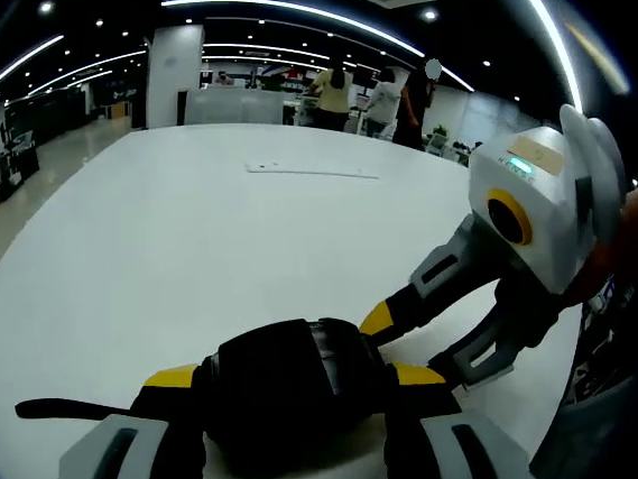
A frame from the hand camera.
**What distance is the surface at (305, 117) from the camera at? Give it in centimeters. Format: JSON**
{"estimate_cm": 333.3}

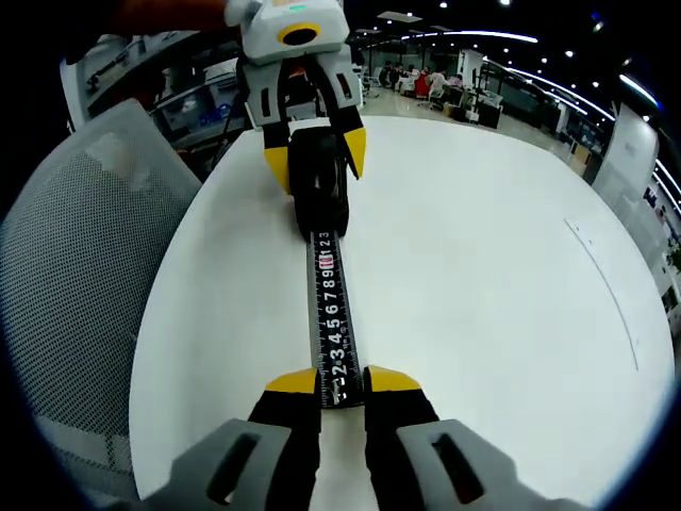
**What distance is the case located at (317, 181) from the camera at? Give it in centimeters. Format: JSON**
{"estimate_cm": 16.3}

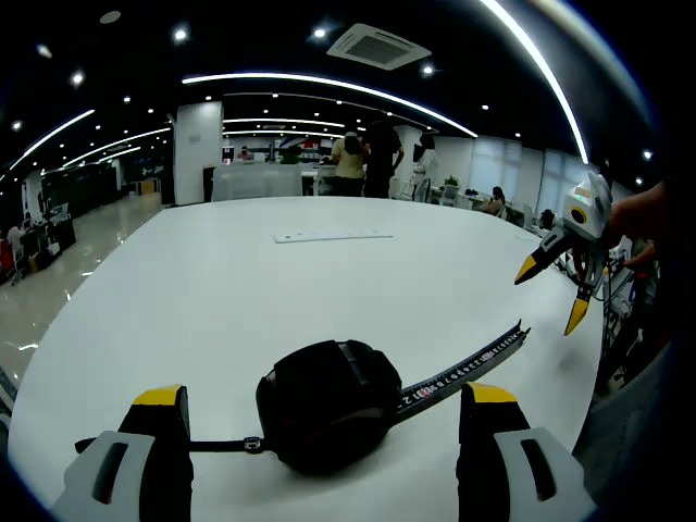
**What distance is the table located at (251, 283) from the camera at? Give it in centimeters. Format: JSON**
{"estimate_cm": 32.4}

